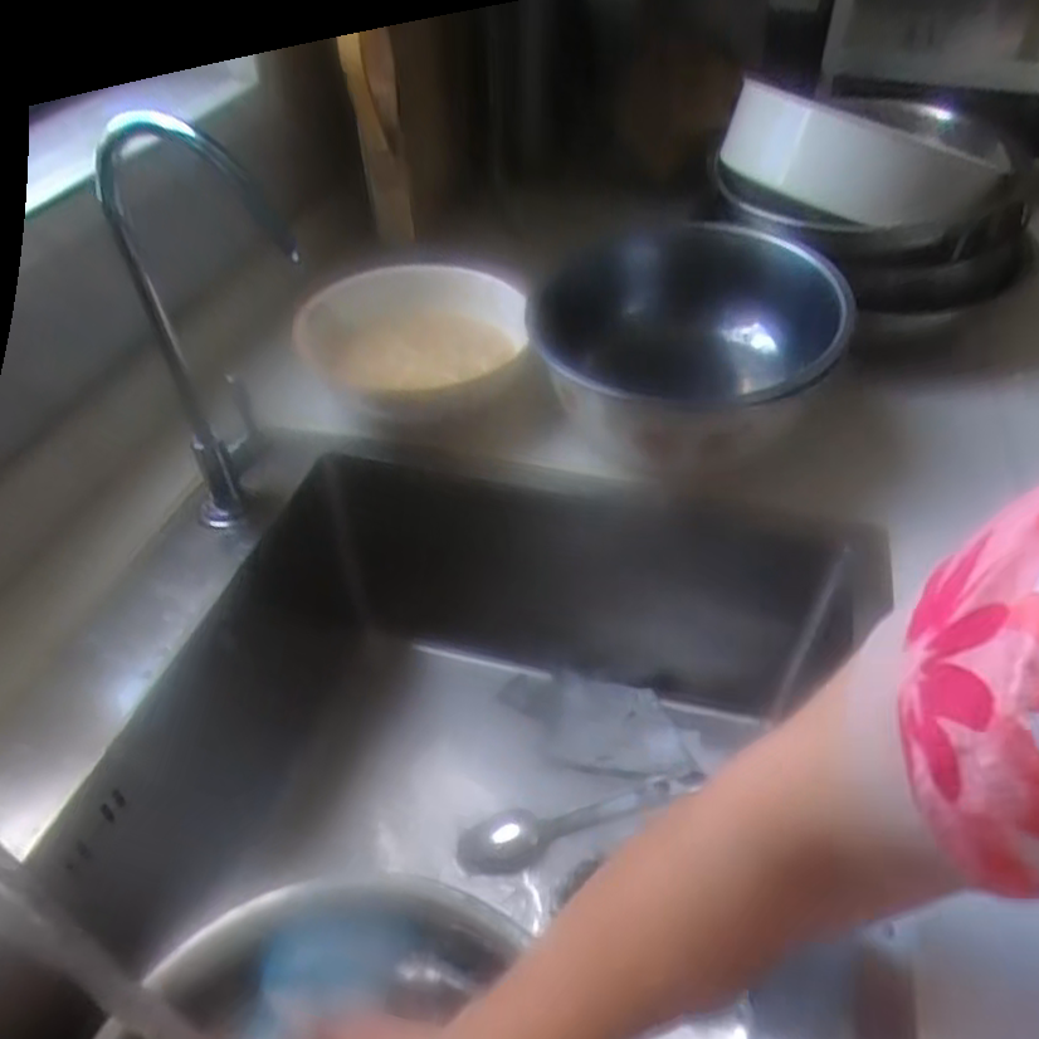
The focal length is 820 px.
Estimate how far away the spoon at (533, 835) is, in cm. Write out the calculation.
Opposite edges: (464, 870), (696, 771)
Actual span across the view ≈ 17.9 cm
Span in pixels = √((696 - 464)² + (870 - 771)²) = 252 px
Depth = focal length × actual span / span in pixels = 820 × 17.9 / 252 = 58.2 cm
